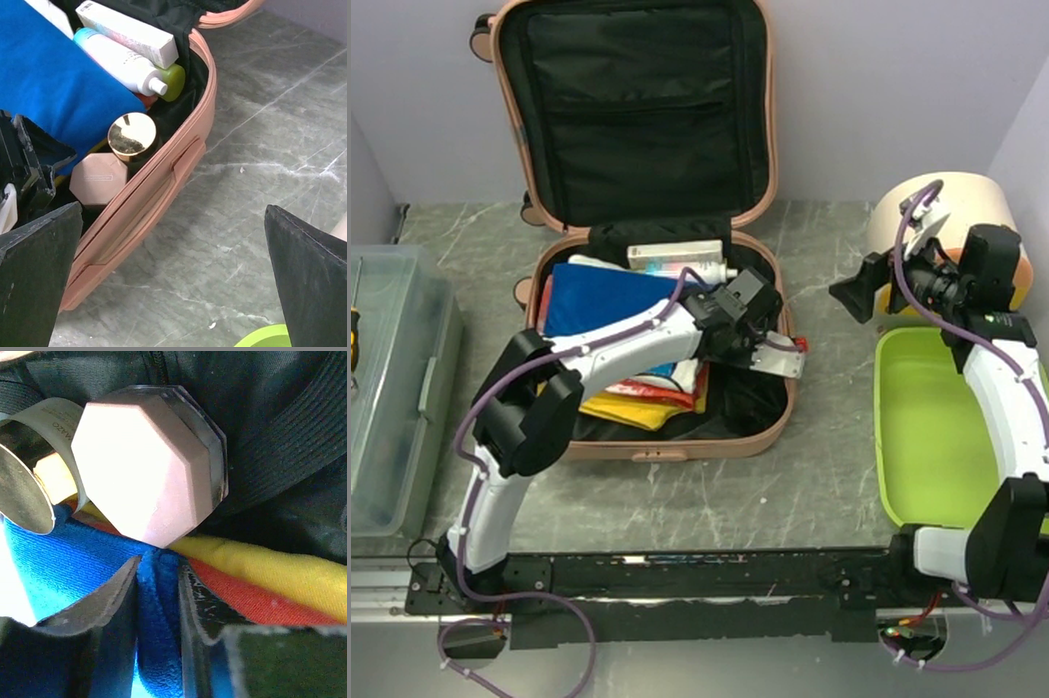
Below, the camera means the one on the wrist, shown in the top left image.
The left/right displacement of the long white box located at (x=125, y=32) relative to the tool tip is seven centimetres left.
Ignoring sideways offset, the green cap located at (x=174, y=83) is ahead of the fingertips along the approach axis by twenty-seven centimetres.
